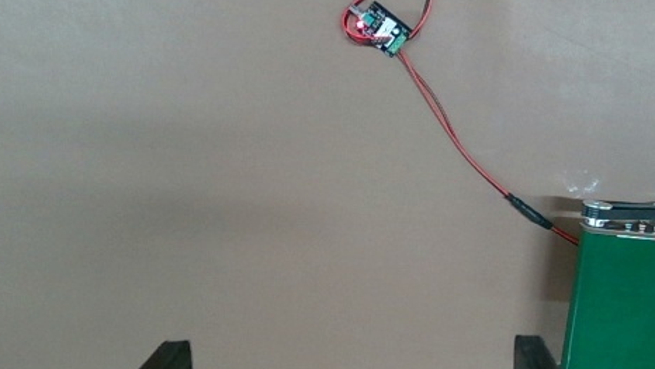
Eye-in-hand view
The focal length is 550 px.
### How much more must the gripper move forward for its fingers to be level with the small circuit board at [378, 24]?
Roughly 396 millimeters

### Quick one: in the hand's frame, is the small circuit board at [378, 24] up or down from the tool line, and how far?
Up 148 millimeters

